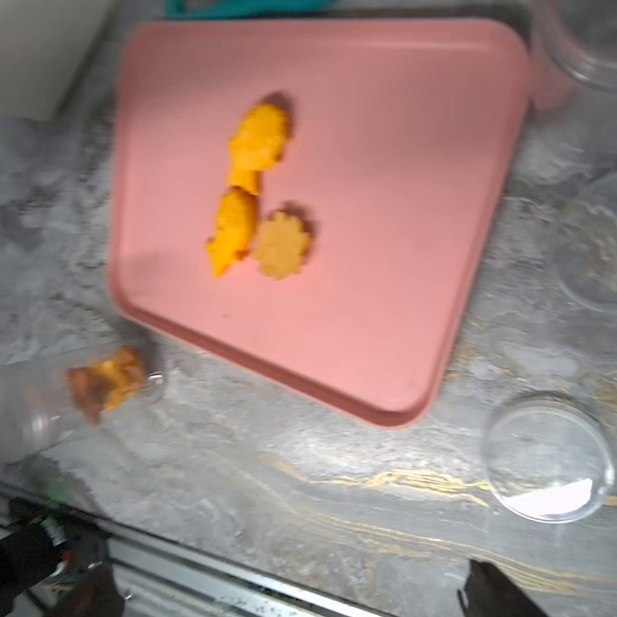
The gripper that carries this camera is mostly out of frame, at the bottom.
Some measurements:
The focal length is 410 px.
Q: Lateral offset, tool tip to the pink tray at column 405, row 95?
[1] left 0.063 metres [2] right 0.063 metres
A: 2
